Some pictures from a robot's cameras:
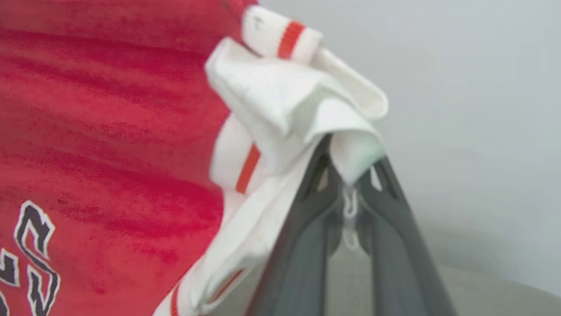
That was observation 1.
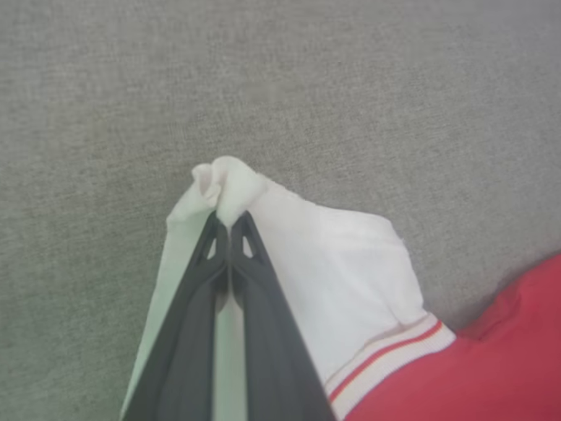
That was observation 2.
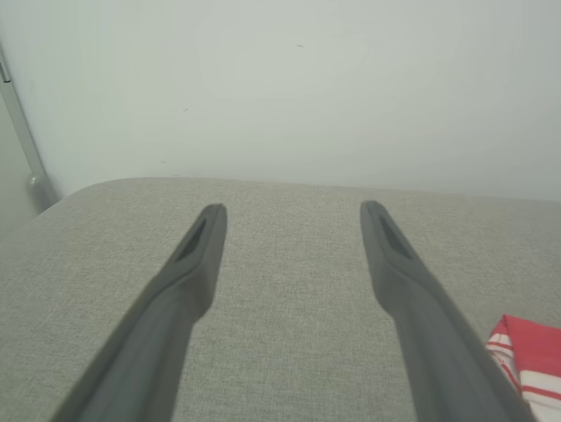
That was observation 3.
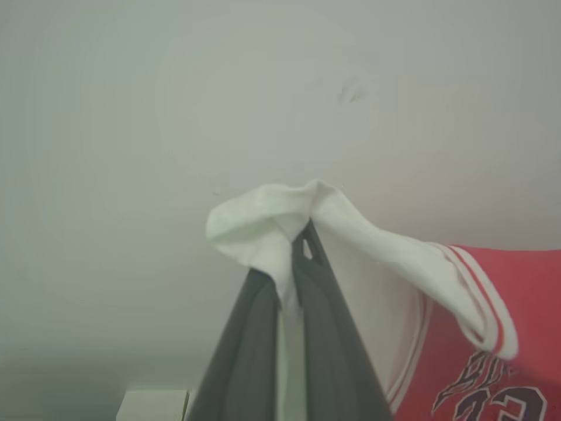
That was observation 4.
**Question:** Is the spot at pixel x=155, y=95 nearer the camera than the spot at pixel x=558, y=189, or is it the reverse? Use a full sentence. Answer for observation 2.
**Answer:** Checking the spot at pixel x=155, y=95 against the spot at pixel x=558, y=189, the one with less depth is the spot at pixel x=155, y=95.

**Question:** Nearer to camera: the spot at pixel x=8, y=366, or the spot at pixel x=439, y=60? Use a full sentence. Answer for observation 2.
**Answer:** The spot at pixel x=8, y=366 and the spot at pixel x=439, y=60 differ in depth, and the closer of them is the spot at pixel x=8, y=366.

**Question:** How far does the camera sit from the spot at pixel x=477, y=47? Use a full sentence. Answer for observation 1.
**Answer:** From the lens, the spot at pixel x=477, y=47 is about 37.3 centimetres away.

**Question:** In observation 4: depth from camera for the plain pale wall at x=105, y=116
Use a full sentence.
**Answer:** Relative to the camera, the plain pale wall at x=105, y=116 sits at a depth of 26.6 centimetres.

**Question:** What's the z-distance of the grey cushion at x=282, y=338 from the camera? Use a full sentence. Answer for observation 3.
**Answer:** The camera depth at the grey cushion at x=282, y=338 is 25.1 centimetres.

